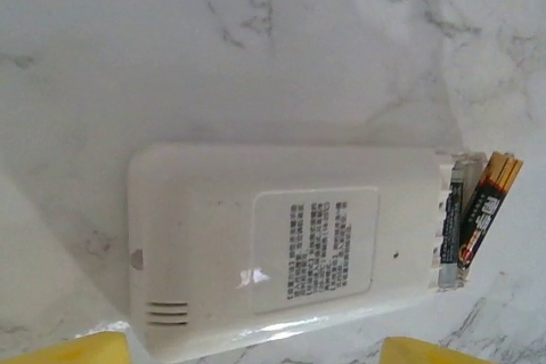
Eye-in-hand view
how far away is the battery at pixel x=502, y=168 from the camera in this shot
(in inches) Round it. approximately 6 inches
